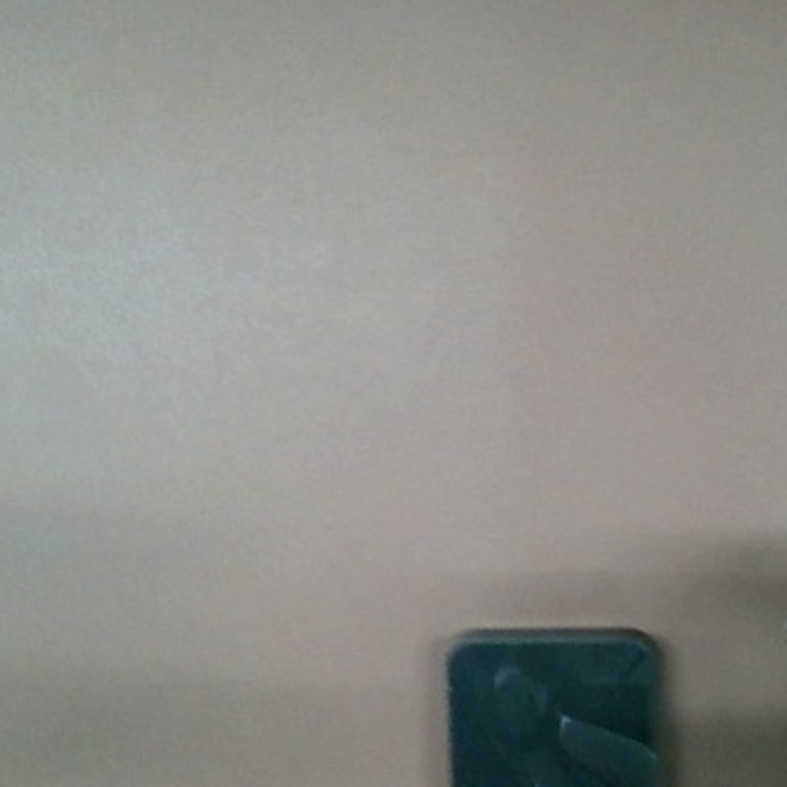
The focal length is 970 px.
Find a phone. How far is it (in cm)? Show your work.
Position in the image: (558, 748)
Edges: (448, 748), (658, 748)
Apparent size = 658 − 448 = 210 px
Physical size ≈ 7.5 cm
Distance = focal length × physical size / apparent size = 970 × 7.5 / 210 = 34.6 cm
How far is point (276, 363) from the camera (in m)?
0.347
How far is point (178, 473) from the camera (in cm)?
35.5
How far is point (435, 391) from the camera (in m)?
0.343
